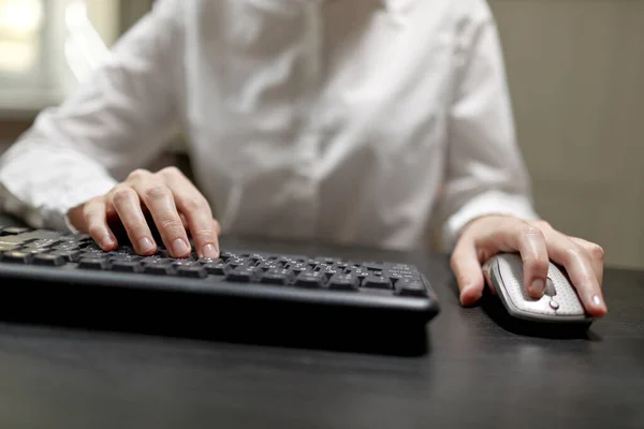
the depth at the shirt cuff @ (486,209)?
The picture puts the shirt cuff @ (486,209) at a depth of 73.4 centimetres.

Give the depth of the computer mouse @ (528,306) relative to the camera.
Measured from the camera, the computer mouse @ (528,306) is 48.1 centimetres away.

